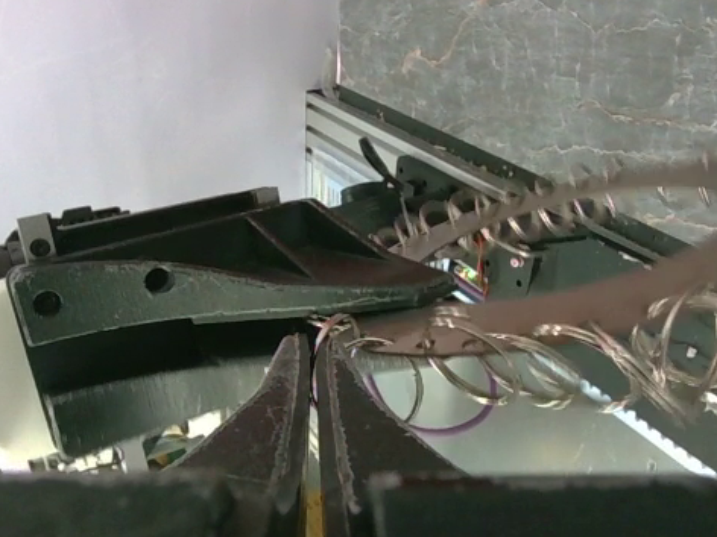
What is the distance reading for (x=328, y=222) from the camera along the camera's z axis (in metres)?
0.216

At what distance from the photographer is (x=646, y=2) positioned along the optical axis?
42.4 centimetres

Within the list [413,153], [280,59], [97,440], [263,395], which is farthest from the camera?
[280,59]

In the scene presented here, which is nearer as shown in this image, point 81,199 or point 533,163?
point 533,163

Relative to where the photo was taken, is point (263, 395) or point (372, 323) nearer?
point (263, 395)

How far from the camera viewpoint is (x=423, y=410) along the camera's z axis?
0.766m

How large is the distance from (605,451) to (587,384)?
55mm

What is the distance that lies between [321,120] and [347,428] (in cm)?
75.9

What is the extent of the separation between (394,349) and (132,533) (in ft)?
0.445

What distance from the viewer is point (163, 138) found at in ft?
2.516

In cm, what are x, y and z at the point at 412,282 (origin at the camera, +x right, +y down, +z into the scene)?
(1.4, 0.4, 17.0)

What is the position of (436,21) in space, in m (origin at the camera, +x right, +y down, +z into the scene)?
(0.070, -0.223, 0.596)

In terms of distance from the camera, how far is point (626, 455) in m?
0.518

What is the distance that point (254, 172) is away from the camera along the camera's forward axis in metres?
0.850

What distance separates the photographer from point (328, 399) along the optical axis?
0.104m

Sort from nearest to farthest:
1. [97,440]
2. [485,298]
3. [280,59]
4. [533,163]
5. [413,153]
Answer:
[97,440] → [533,163] → [485,298] → [413,153] → [280,59]

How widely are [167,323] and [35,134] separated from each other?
598 mm

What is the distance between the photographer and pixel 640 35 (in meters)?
0.433

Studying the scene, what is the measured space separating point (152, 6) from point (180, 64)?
0.224 ft

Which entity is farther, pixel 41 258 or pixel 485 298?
pixel 485 298

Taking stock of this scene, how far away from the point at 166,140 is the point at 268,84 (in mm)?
144

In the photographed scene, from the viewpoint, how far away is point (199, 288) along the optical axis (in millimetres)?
183

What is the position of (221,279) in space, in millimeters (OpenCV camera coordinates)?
(-39, 3, 182)
